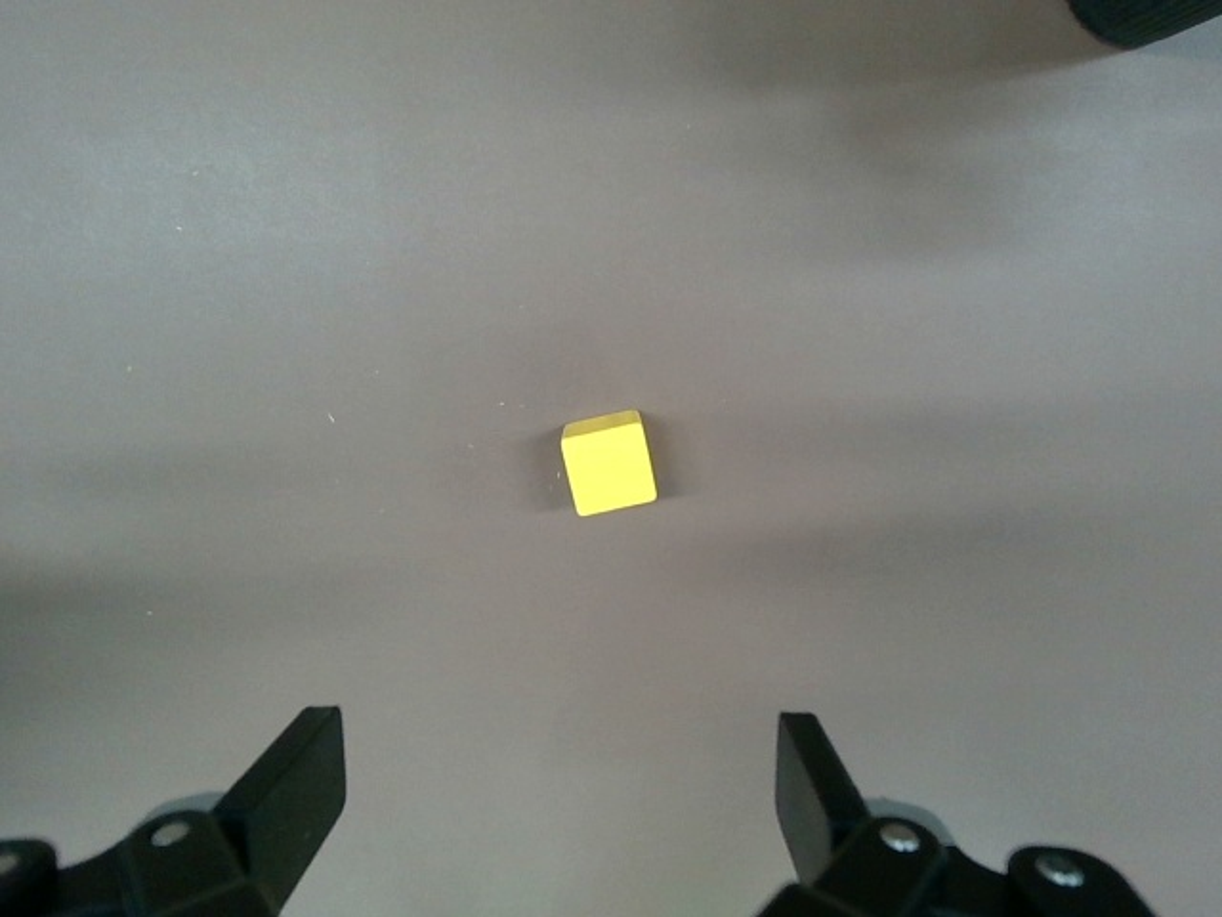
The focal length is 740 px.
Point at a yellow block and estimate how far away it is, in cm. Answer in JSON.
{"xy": [604, 447], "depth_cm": 43.6}
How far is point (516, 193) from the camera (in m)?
0.447
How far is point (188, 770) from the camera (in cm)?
54.3
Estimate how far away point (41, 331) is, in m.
0.461
